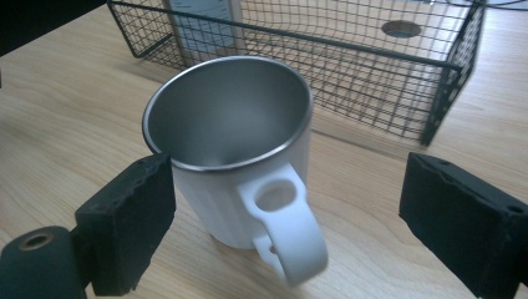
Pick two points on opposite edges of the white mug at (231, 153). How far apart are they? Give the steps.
Actual span ≈ 12.1 cm
Opposite edges: (221, 58), (241, 248)
Apparent span = sqrt((241 - 221)^2 + (248 - 58)^2) = 191 px
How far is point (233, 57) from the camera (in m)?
0.17
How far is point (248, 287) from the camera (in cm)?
17.5
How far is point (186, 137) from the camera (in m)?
0.17
